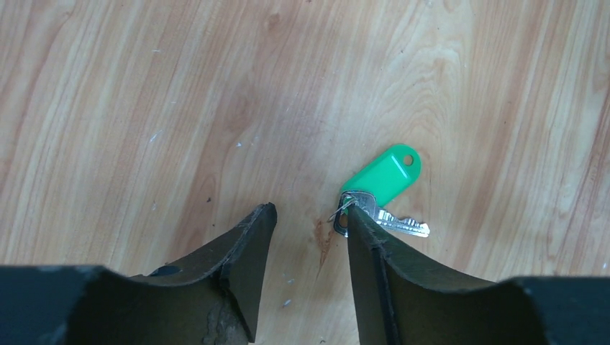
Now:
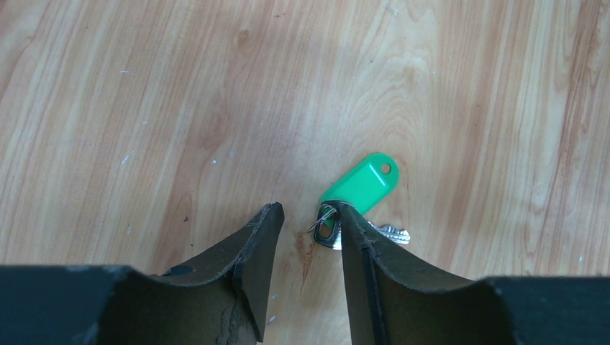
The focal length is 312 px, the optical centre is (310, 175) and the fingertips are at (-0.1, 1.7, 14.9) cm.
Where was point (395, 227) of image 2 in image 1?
[415, 220]
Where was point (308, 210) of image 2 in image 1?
[329, 198]
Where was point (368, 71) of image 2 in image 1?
[398, 61]
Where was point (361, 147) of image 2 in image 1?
[386, 138]
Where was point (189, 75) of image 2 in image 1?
[219, 57]
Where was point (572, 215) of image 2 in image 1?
[600, 221]
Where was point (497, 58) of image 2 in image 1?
[533, 53]
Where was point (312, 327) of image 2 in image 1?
[326, 313]
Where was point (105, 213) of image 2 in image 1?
[132, 189]
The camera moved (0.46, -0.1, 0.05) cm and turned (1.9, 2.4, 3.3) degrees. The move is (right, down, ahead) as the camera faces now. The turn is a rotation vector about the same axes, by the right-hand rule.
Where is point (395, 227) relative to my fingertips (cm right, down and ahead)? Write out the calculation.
Match in image 1: (415, 220)
Lens distortion: small
Corrected for the turn = (415, 220) rotated by (-1.9, -2.4, -3.3) degrees = (404, 224)
Parallax in x = 404 - 395 = 9 px, too small to triangulate
Depth by eye ≈ 16.3 cm
Right of the camera = (x - centre x) × depth / focal length = (395 - 310) × 16.3 / 312 = 4.4 cm
Down from the camera = (y - centre y) × depth / focal length = (227 - 175) × 16.3 / 312 = 2.7 cm
From the fingertips = (right, down, depth) - fingertips = (4.4, 2.7, 16.3) - (-0.1, 1.7, 14.9) = (4.5, 1.0, 1.4) cm
Would closing now pinch that exact spot? maybe
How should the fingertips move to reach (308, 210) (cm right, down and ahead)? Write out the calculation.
Match in image 1: (329, 198)
Lens distortion: small, but the shift is too small to rely on once the turn is undone
Depth by eye ≈ 15.7 cm
Right of the camera = (x - centre x) × depth / focal length = (308 - 310) × 15.7 / 312 = -0.1 cm
Down from the camera = (y - centre y) × depth / focal length = (210 - 175) × 15.7 / 312 = 1.8 cm
From the fingertips = (right, down, depth) - fingertips = (-0.1, 1.8, 15.7) - (-0.1, 1.7, 14.9) = (0.0, 0.1, 0.8) cm
Would closing now pinch that exact spot? yes
